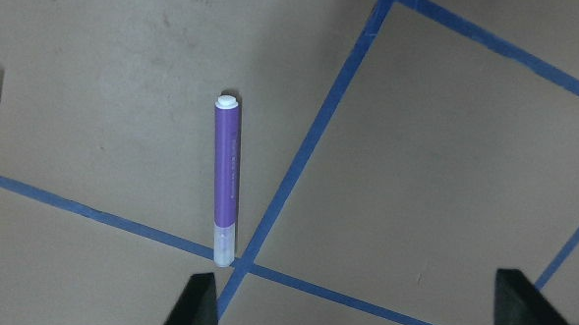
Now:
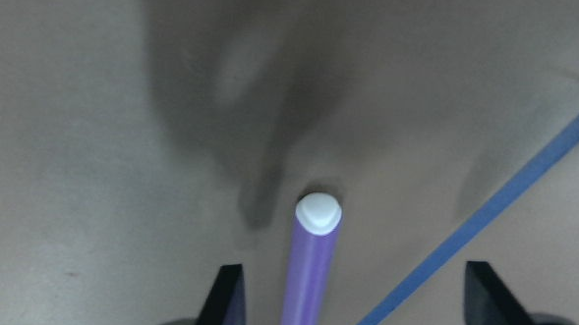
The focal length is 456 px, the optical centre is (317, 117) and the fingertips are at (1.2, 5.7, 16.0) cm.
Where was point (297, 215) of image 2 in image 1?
[215, 103]
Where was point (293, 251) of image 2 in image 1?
[217, 119]
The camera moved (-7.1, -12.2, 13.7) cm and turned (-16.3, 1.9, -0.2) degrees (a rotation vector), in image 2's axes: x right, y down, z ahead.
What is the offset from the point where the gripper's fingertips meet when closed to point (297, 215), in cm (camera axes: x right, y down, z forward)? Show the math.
In image 1: (215, 103)
Lens distortion: small
Corrected for the turn = (215, 103) rotated by (16.3, -1.9, 0.2) degrees = (193, -33)
Parallax in y = -33 - 215 = -248 px
Pixels from centre = -33 - 117 = -150 px
Depth = (focal length · move down - pixels from centre · move ahead) / parallax = (456 · (-12.2) - (-150) · 13.7) / (-248) = (-5563.2 - (-2055)) / (-248) = -3508.2 / (-248) = 14.1 cm
Right of the camera = (x - centre x) · depth / focal length = (297 - 317) · 14.1 / 456 = -0.6 cm
Down from the camera = (y - centre y) · depth / focal length = (215 - 117) · 14.1 / 456 = 3.0 cm
Offset = (right, down, depth) - fingertips = (-0.6, 3.0, 14.1) - (1.2, 5.7, 16.0) = (-1.8, -2.7, -1.9) cm
Between the fingers? no
